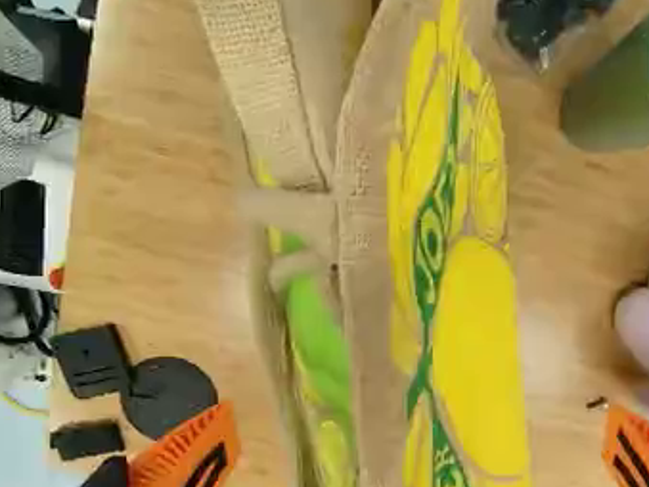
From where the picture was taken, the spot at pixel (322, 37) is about 0.161 m away.
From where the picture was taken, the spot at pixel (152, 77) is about 0.457 m away.
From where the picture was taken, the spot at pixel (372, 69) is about 0.150 m away.
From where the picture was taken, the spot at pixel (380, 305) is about 0.158 m away.
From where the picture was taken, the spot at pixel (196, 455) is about 0.149 m away.
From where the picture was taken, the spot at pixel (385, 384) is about 0.160 m away.
